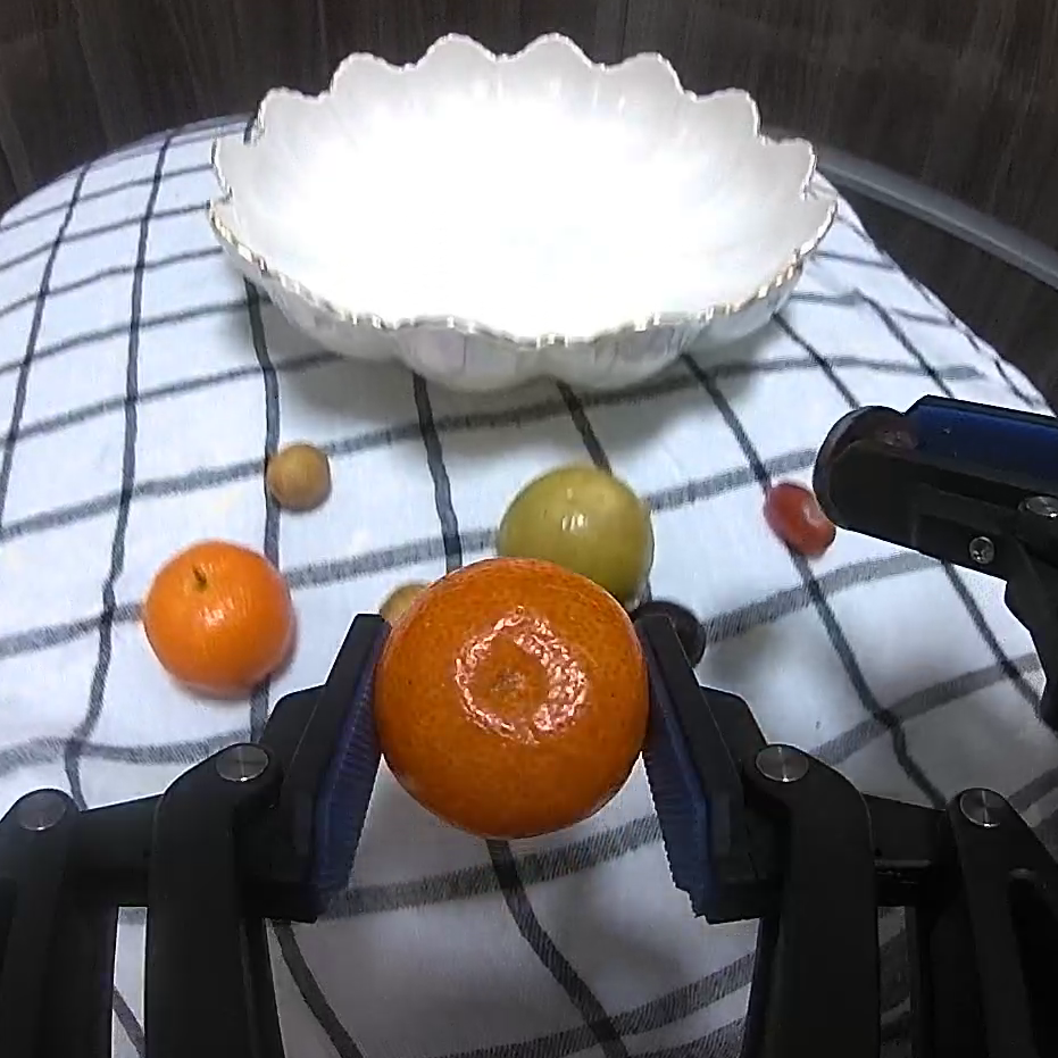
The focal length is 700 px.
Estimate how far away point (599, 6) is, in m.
0.582
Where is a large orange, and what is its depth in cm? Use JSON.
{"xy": [514, 697], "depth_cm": 9.2}
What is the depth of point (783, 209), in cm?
30.0
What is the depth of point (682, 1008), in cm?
13.7
